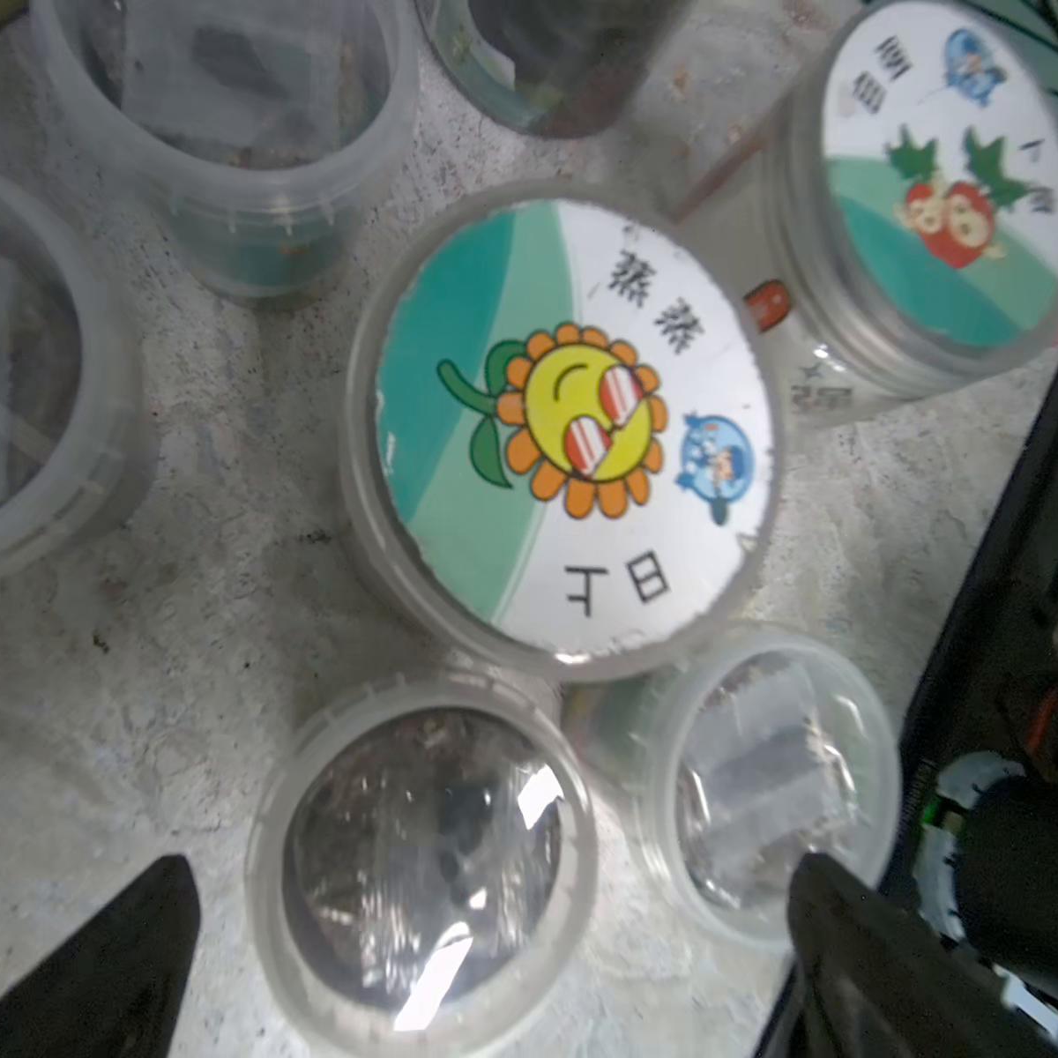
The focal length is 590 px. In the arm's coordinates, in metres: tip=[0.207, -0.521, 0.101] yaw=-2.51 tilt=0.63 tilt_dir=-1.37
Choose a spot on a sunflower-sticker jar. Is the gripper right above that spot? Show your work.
Sunflower-sticker jar: at (561, 420)
Where the gripper would land: (453, 817)
Error right in the image ≈ 0.013 m
Error up in the image ≈ 0.070 m
Image right, in the arm's axes = (cos(yaw), sin(yaw)) = (cos(-2.51), sin(-2.51)) = (-0.807, -0.590)
Image up, in the arm's axes = (-sin(yaw), cos(yaw)) = (0.590, -0.807)
Move = error right × image right + error up × image up = 0.013 × (-0.807, -0.590) + 0.070 × (0.590, -0.807) = (0.031, -0.064) m
New position = tip + move = (0.207, -0.521) + (0.031, -0.064) = (0.238, -0.585) m
Distance to move = √(0.031² + (-0.064)²) = 0.071 m
Lined up (within 0.02 m)? 0.071 ≥ 0.02, so no
